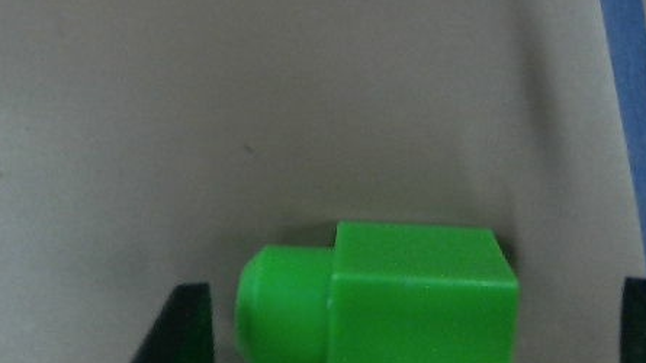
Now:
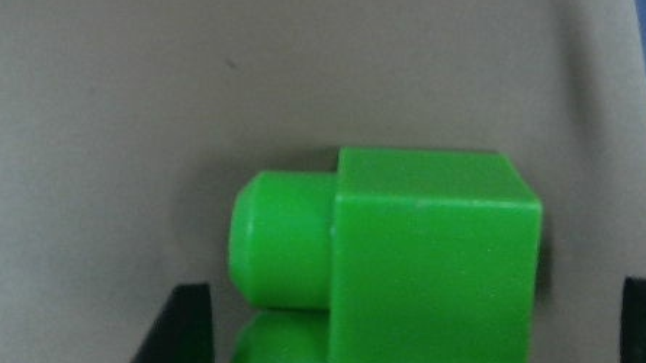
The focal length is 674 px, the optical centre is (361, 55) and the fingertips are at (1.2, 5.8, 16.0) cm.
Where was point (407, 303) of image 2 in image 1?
out of view
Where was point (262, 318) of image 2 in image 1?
out of view
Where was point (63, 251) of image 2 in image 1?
[89, 319]
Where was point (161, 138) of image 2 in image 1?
[177, 212]
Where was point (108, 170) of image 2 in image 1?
[130, 243]
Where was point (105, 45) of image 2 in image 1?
[130, 127]
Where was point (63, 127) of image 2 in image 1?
[93, 204]
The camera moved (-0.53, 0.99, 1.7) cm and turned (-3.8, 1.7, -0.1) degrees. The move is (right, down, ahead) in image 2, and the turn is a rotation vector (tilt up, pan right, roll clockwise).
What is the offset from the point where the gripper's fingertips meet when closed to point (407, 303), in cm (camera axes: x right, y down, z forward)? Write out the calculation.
In image 1: out of view, so can't triangulate
Depth by eye ~ 12.7 cm
Right of the camera = (x - centre x) * depth / focal length = (407 - 361) * 12.7 / 674 = 0.9 cm
Down from the camera = (y - centre y) * depth / focal length = (303 - 55) * 12.7 / 674 = 4.7 cm
Offset = (right, down, depth) - fingertips = (0.9, 4.7, 12.7) - (1.2, 5.8, 16.0) = (-0.3, -1.1, -3.3) cm
Would the fingertips close on that exact spot? maybe
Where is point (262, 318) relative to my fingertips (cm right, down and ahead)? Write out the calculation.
In image 1: out of view, so can't triangulate
Depth by eye ~ 14.5 cm
Right of the camera = (x - centre x) * depth / focal length = (262 - 361) * 14.5 / 674 = -2.1 cm
Down from the camera = (y - centre y) * depth / focal length = (318 - 55) * 14.5 / 674 = 5.7 cm
Offset = (right, down, depth) - fingertips = (-2.1, 5.7, 14.5) - (1.2, 5.8, 16.0) = (-3.3, -0.1, -1.5) cm
Would the fingertips close on that exact spot? maybe
